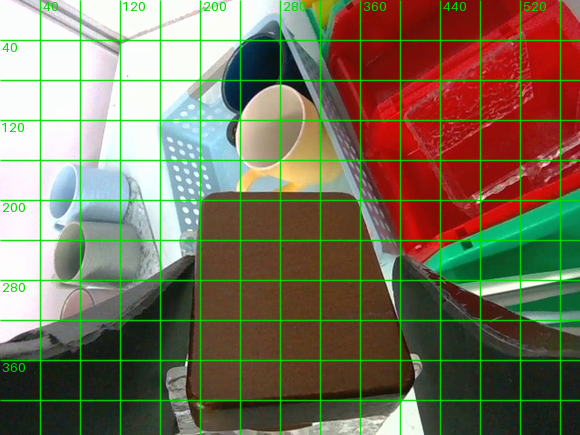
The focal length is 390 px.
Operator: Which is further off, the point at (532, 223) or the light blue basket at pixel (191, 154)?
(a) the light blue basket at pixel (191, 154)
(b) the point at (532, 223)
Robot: (a)
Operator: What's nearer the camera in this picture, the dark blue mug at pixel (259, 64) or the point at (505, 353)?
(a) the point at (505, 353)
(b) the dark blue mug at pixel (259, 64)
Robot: (a)
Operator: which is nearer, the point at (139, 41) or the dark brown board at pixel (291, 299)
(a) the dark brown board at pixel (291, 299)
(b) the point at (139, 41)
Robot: (a)
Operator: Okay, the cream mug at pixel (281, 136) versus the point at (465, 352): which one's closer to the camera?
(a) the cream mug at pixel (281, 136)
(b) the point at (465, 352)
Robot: (b)
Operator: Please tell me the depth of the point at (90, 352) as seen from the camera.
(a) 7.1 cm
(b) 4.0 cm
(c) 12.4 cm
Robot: (a)
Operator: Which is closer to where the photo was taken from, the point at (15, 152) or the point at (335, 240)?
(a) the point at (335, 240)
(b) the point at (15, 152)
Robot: (a)
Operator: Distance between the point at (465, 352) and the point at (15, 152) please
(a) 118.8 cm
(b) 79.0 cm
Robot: (b)
